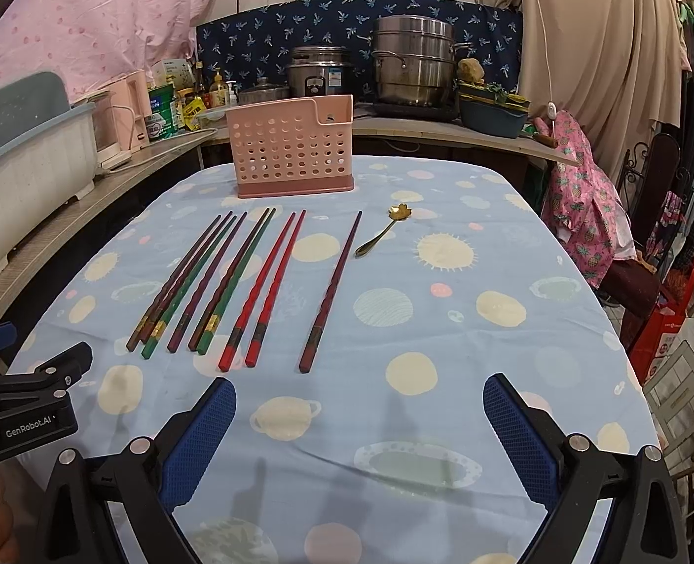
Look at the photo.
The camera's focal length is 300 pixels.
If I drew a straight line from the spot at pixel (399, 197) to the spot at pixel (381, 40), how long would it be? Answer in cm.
73.5 centimeters
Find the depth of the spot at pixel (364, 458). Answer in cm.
15.7 centimeters
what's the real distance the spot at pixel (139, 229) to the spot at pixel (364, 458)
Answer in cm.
47.0 centimeters
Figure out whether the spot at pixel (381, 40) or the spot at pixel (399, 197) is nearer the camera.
the spot at pixel (399, 197)
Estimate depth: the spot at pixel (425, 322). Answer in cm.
24.0 centimeters
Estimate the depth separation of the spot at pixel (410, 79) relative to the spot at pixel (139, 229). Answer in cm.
38.9 centimeters
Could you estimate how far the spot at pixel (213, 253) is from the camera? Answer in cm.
33.6 centimeters
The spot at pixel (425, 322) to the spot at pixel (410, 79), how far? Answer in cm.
88.5 centimeters
